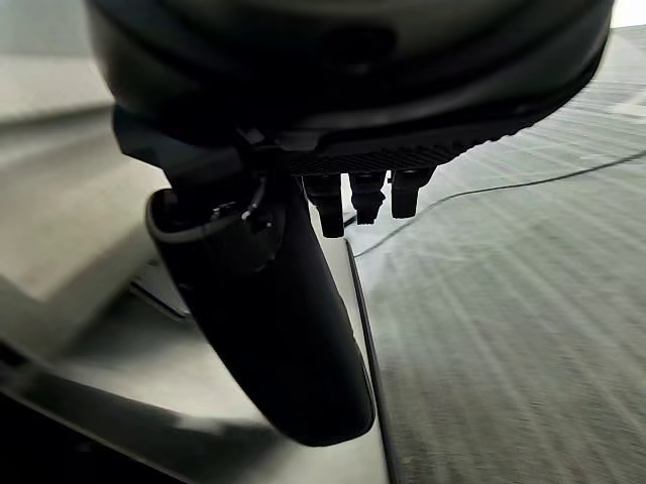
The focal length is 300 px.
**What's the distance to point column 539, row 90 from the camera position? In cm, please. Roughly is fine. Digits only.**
5

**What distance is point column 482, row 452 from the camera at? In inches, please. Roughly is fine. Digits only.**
17

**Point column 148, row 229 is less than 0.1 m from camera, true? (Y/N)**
Y

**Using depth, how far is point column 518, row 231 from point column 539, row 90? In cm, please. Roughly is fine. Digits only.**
75

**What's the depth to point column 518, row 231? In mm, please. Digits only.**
682

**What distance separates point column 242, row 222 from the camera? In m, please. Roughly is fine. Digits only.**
0.06

